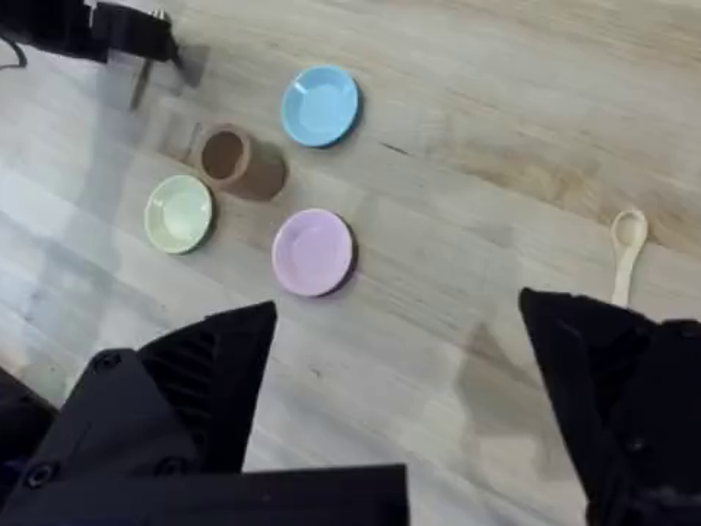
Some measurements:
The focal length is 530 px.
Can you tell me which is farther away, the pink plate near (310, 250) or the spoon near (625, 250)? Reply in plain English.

The pink plate is deeper.

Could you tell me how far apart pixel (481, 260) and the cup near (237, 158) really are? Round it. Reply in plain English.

roughly 24 centimeters

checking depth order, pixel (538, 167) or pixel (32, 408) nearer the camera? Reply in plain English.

Pixel (538, 167), by the look of it.

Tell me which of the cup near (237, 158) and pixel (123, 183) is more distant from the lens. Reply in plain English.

Pixel (123, 183) is more distant.

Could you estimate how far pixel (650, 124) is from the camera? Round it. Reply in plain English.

Close to 39 centimeters.

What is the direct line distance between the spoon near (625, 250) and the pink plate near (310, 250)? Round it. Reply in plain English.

Just about 26 centimeters.

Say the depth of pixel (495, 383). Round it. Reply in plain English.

About 42 centimeters.

